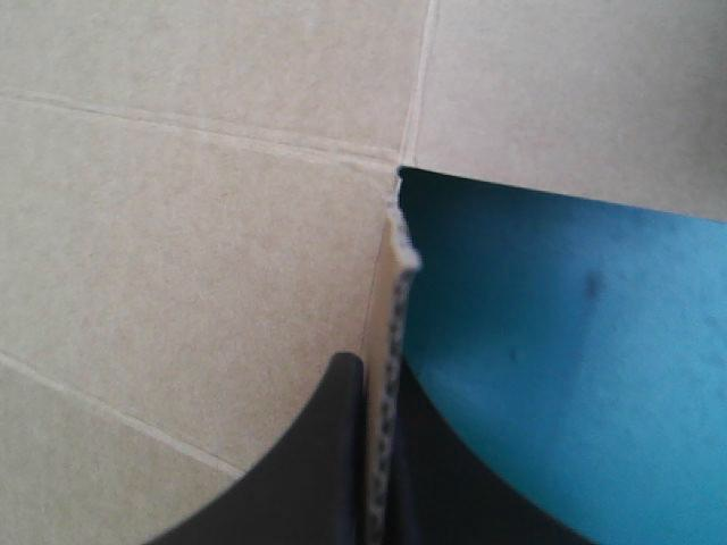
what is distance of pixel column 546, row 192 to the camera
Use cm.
20.4 cm
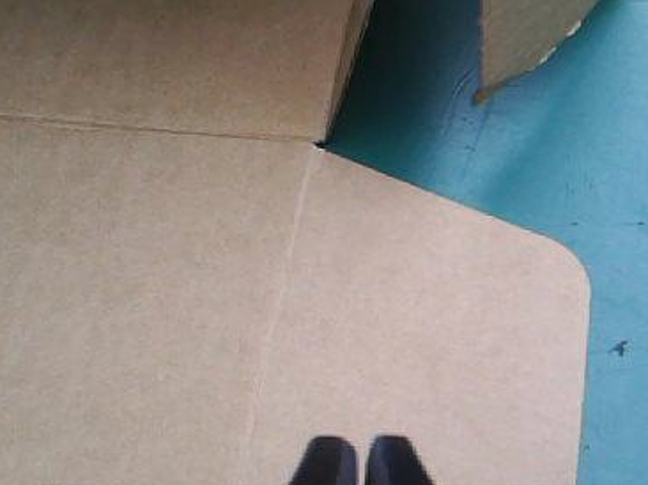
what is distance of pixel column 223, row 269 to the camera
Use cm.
29.3 cm
